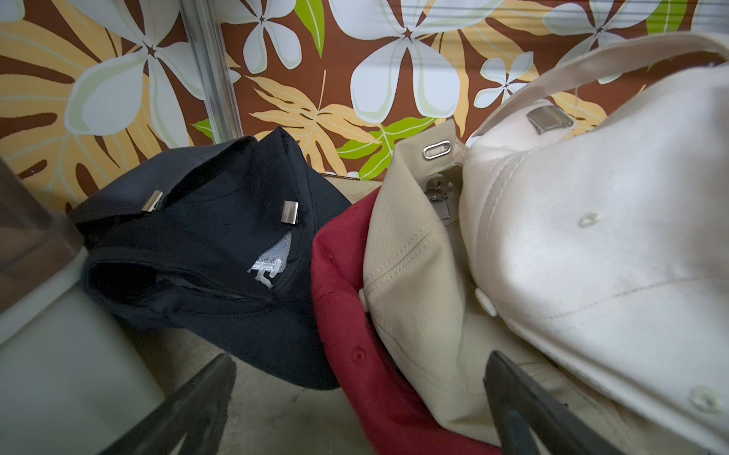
gripper axis vs the red cap seen at [401, 427]: inside 2 centimeters? Write 1 for yes and 0 for no.
0

lateral offset of the strap seen at [122, 198] from the gripper fingers (cm)? Use a full sentence.
The arm's lateral step to align the jaws with the strap seen at [122, 198] is 22.1 centimeters left.

How far in front of the tool tip does the strap seen at [122, 198] sit along the tool axis, ignoring sideways offset (cm)? Use a full sentence.
The gripper's remaining advance to be level with the strap seen at [122, 198] is 15.9 centimeters.

